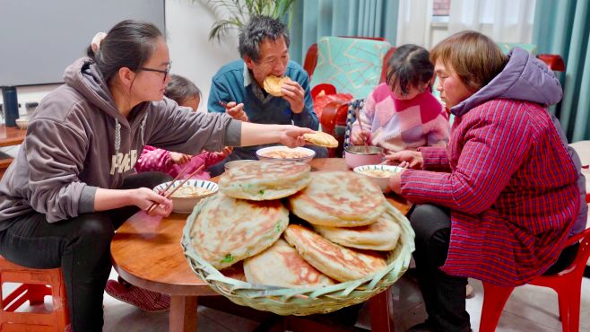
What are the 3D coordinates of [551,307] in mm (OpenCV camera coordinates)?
(1040, 572, 1958)

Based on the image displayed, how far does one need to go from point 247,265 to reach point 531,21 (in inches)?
124

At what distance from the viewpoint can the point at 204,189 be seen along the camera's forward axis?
1.42 m

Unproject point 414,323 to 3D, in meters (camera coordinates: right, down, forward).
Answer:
(0.45, 0.60, 1.83)

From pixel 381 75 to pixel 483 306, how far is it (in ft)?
7.50

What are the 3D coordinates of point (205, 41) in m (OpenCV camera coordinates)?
(-0.81, -1.13, 4.39)

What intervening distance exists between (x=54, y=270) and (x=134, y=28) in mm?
733

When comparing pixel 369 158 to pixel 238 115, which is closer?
pixel 369 158

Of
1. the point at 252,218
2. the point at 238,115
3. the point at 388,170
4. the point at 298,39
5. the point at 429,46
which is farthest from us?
the point at 298,39

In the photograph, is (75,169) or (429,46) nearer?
(75,169)

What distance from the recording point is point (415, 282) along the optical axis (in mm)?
2127

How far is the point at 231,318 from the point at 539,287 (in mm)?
1334

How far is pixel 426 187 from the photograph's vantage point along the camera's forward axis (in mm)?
1360

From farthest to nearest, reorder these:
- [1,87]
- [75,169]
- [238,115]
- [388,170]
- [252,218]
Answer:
[1,87]
[238,115]
[388,170]
[75,169]
[252,218]

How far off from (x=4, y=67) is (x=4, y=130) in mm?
566

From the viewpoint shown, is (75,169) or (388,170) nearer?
(75,169)

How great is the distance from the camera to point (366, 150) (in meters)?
1.77

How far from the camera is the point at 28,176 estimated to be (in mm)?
1330

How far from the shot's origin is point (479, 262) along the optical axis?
1.34 m

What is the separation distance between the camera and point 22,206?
53.6 inches

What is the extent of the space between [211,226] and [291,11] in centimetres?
360

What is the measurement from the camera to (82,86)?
4.43 feet

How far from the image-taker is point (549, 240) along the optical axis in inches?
53.6
